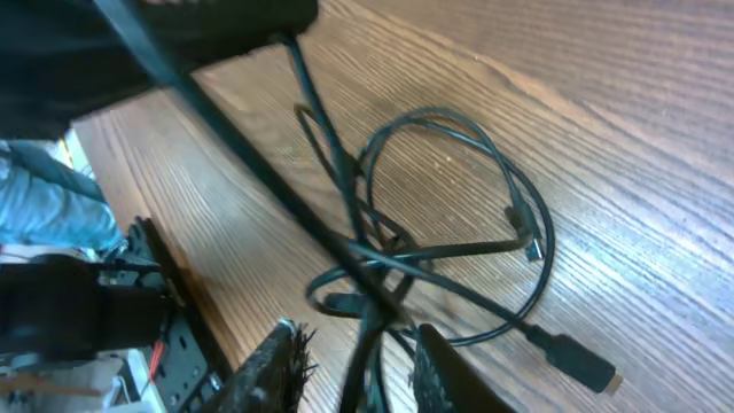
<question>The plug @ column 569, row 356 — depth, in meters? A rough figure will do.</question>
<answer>Somewhere near 0.22 meters.</answer>
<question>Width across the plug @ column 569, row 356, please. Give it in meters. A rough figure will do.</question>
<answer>Something like 0.02 meters.</answer>
